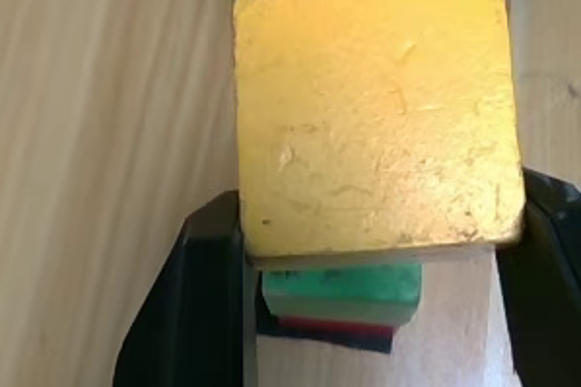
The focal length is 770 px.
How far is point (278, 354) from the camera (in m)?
0.27
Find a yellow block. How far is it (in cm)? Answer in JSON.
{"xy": [377, 111], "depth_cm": 10.9}
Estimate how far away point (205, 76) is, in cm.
31.2
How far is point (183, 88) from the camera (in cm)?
31.0
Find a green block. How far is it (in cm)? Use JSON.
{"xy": [342, 290], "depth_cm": 19.7}
